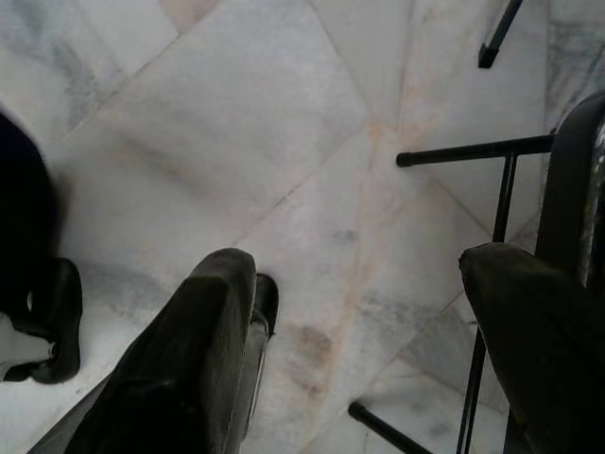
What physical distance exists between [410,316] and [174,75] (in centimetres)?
55.4

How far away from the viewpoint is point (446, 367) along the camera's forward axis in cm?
64.3

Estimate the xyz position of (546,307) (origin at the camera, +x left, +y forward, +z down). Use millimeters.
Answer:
(-43, 67, 15)

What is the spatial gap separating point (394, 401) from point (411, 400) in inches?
1.15

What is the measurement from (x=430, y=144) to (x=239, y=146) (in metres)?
0.317

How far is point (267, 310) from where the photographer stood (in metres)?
0.588

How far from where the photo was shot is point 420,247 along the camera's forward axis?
25.11 inches

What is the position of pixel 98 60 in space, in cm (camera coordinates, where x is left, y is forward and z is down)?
(32.7, 60.9, -25.7)

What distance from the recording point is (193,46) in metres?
0.616

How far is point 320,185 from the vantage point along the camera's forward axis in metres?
0.628

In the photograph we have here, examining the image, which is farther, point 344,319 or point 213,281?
point 344,319

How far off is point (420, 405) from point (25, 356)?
0.606 metres

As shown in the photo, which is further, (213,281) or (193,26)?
(193,26)

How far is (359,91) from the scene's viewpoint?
0.631 meters

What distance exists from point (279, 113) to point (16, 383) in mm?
602

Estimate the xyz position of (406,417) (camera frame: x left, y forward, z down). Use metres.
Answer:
(-0.175, 0.642, 0.332)

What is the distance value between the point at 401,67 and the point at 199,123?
0.345 meters

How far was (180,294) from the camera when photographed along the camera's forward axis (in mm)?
72

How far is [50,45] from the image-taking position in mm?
605

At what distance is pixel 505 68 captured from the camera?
645 millimetres
